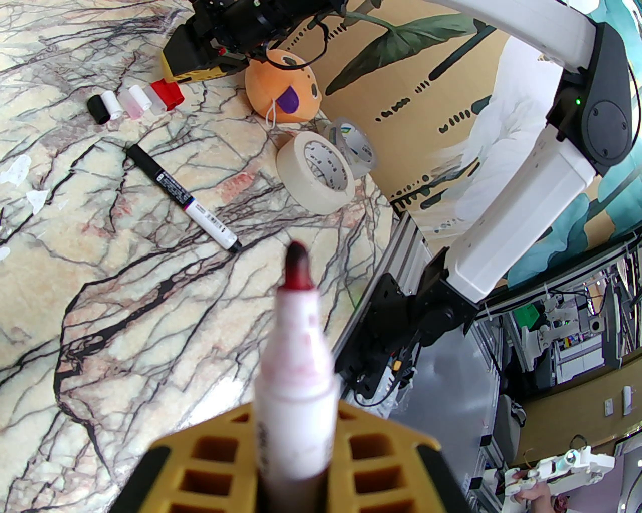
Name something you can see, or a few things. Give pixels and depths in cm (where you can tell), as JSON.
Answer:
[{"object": "uncapped black-and-white marker", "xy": [183, 198], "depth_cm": 29.5}, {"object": "white-barrelled pen", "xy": [296, 360], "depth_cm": 5.0}, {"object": "orange plush toy", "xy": [283, 92], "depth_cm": 38.4}, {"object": "clear tape roll", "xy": [353, 145]}, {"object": "masking tape roll", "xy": [316, 173], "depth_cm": 42.9}]

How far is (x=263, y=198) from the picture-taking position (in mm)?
386

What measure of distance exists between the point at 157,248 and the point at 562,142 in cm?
36.2

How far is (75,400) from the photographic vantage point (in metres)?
0.18

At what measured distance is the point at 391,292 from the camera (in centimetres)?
47.9

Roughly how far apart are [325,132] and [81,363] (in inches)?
18.19

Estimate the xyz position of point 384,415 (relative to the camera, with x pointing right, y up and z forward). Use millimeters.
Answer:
(119, -218, 377)

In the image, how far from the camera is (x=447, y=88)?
506 millimetres

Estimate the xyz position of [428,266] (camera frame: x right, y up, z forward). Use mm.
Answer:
(159, -24, 369)

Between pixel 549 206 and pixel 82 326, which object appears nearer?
pixel 82 326

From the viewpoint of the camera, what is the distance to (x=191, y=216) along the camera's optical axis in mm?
299

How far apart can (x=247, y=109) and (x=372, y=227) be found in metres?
0.27

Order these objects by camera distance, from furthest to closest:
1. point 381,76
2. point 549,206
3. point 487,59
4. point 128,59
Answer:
1. point 381,76
2. point 487,59
3. point 128,59
4. point 549,206

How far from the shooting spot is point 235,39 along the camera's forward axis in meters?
0.27

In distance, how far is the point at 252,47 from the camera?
0.29m

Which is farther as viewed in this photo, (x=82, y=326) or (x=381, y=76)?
(x=381, y=76)

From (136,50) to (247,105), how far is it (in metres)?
0.18

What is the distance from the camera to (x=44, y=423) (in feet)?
0.50
